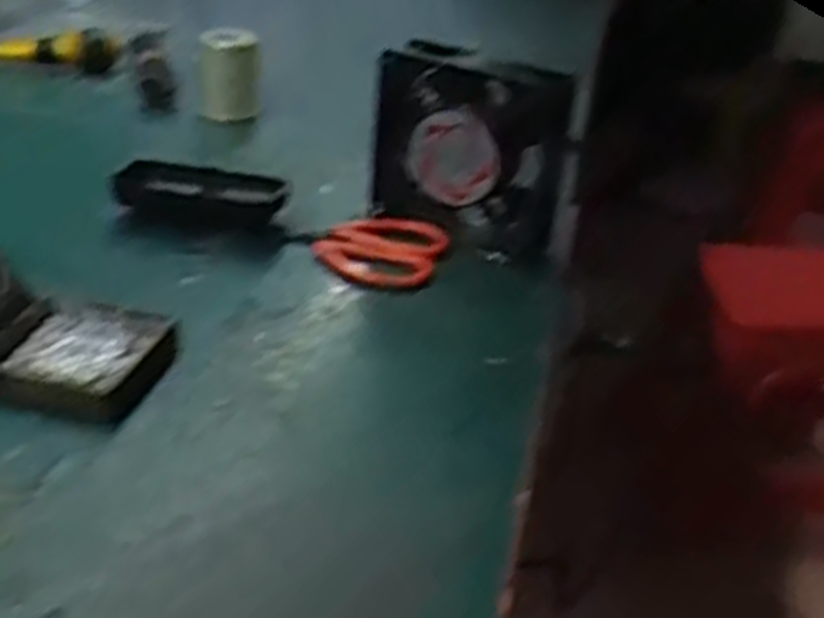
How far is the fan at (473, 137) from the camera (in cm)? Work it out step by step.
Opposite edges: (523, 64), (488, 259)
Real size ~ 12.5 cm
Size in the image = sqrt((523 - 488)**2 + (259 - 64)**2) = 198 px
Focal length ~ 1060 px
Distance from the camera = focal length * real size / size in the image = 1060 * 12.5 / 198 = 66.9 cm
